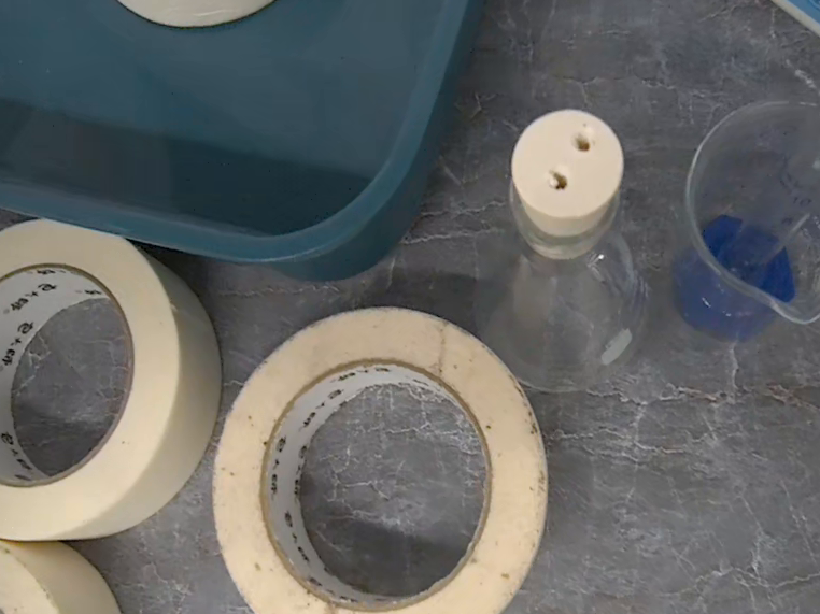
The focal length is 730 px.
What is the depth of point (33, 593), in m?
0.265
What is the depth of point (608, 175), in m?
0.169
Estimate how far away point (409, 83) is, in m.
0.307
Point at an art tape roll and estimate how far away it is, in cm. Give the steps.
Position in the image: (356, 352)
Endpoints: (214, 489), (546, 489)
Size in the image = 546 - 214 = 332 px
Physical size ≈ 11.6 cm
Distance = focal length · physical size / size in the image = 730 · 11.6 / 332 = 25.5 cm
